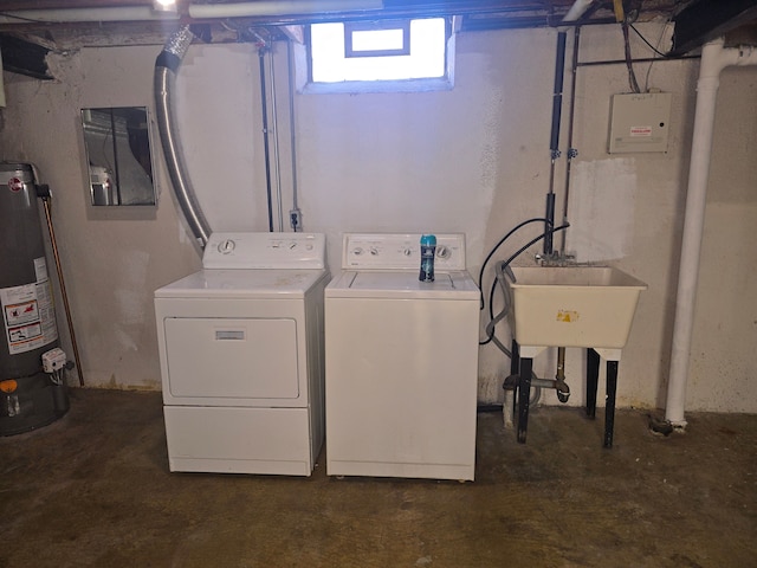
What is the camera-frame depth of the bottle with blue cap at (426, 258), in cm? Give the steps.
Edges: (428, 234), (427, 281)
Real size across the view ≈ 20.8 cm
Size in pixels = √((428 − 427)² + (281 − 234)²) = 47 px
Focal length ≈ 490 px
Depth = focal length × real size / size in pixels = 490 × 20.8 / 47 = 216.9 cm
